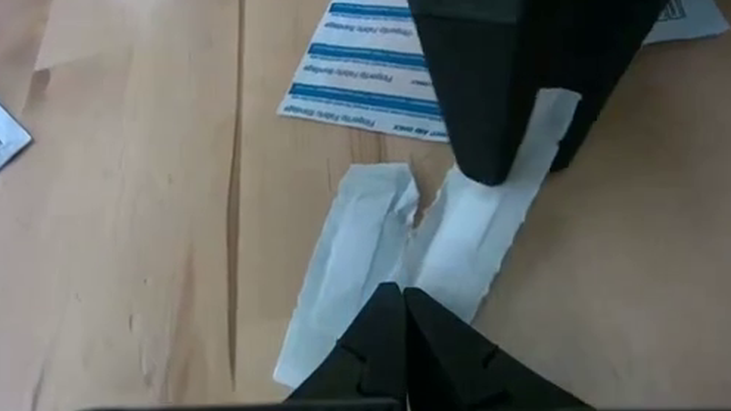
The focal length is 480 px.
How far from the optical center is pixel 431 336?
80 millimetres

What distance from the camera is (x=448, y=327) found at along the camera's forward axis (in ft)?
0.271

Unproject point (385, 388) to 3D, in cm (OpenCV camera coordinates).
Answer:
(0.3, 2.4, 6.2)

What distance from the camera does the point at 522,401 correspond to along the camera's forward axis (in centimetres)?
5.9

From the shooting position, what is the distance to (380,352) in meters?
0.073

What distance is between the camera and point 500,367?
6.8 centimetres

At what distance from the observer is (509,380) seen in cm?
6.4

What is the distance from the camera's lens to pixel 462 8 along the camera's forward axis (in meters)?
0.075

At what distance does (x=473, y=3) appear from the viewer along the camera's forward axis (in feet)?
0.244

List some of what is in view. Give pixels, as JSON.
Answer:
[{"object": "pale narrow strip", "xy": [481, 229]}, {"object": "blue-and-white striped packet", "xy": [361, 81]}]
